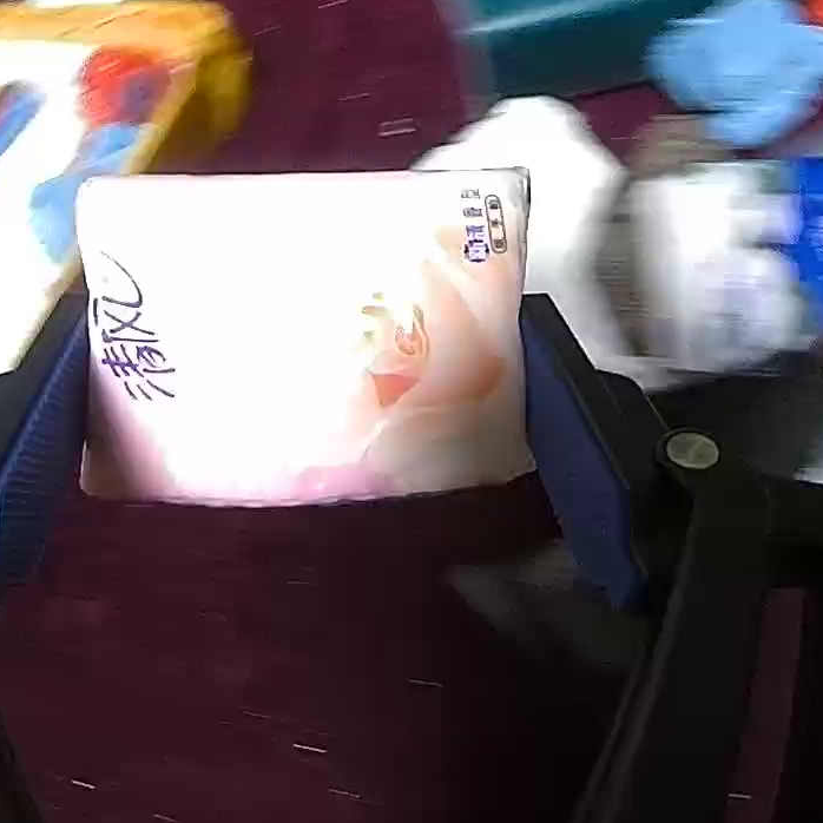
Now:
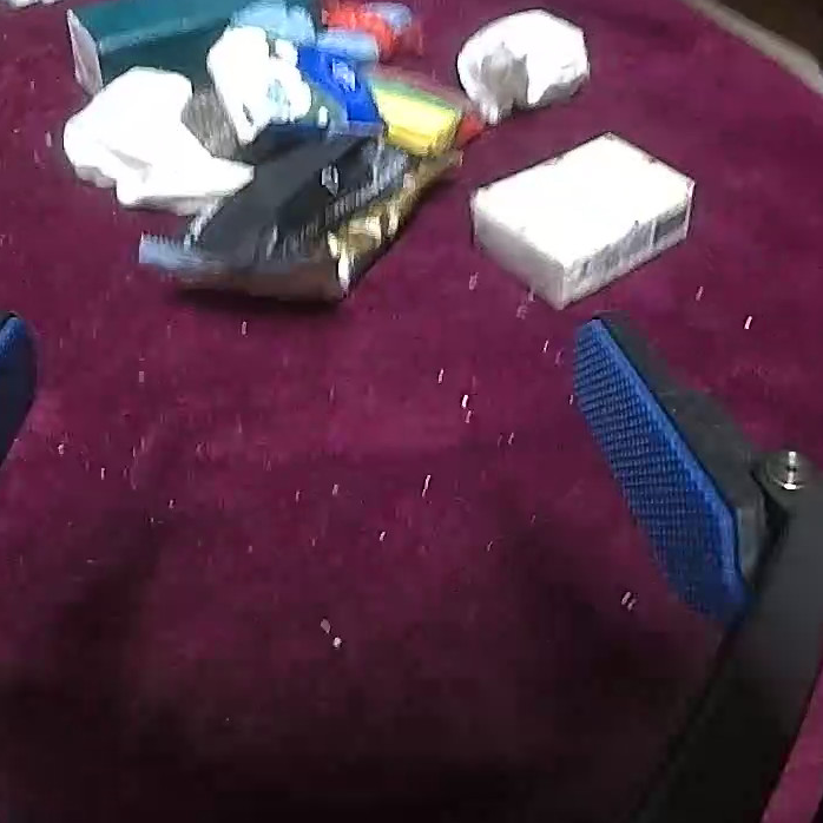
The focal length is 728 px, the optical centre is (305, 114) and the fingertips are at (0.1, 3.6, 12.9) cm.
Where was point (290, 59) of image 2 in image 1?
[759, 216]
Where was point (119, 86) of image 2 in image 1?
[509, 133]
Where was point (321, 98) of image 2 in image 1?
[800, 313]
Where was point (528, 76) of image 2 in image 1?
out of view
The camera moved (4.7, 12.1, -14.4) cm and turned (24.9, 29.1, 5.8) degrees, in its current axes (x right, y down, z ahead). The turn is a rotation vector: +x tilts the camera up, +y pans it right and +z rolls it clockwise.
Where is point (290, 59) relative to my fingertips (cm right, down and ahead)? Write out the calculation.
Match in image 1: (759, 216)
Lens distortion: noticeable, but triangulation still works here
With the camera's turn undone = (759, 216) rotated by (-24.9, -29.1, -5.8) degrees = (391, 508)
Disparity in y = 508 − 59 = 449 px
Pixels from centre = 508 − 114 = 394 px
Depth = (focal length × move down − pixels from centre × move ahead) ÷ disparity = (728 × 12.1 − 394 × (-14.4)) ÷ 449 = (8808.8 − (-5673.6)) ÷ 449 = 14482.4 ÷ 449 = 32.3 cm
Right of the camera = (x − centre x) × depth ÷ focal length = (290 − 305) × 32.3 ÷ 728 = -0.7 cm
Down from the camera = (y − centre y) × depth ÷ focal length = (59 − 114) × 32.3 ÷ 728 = -2.4 cm
Offset = (right, down, depth) − fingertips = (-0.7, -2.4, 32.3) − (0.1, 3.6, 12.9) = (-0.8, -6.0, 19.4) cm
Between the fingers? no
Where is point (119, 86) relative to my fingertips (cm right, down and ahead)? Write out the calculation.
Match in image 1: (509, 133)
Lens distortion: small
With the camera's turn undone = (509, 133) rotated by (-24.9, -29.1, -5.8) degrees = (146, 476)
Disparity in y = 476 − 86 = 390 px
Pixels from centre = 476 − 114 = 362 px
Depth = (focal length × move down − pixels from centre × move ahead) ÷ disparity = (728 × 12.1 − 362 × (-14.4)) ÷ 390 = (8808.8 − (-5212.8)) ÷ 390 = 14021.6 ÷ 390 = 36.0 cm
Right of the camera ≈ -9.4 cm
Down from the camera ≈ -1.4 cm
Offset = (right, down, depth) − fingertips = (-9.4, -1.4, 36.0) − (0.1, 3.6, 12.9) = (-9.5, -5.0, 23.1) cm
Between the fingers? no
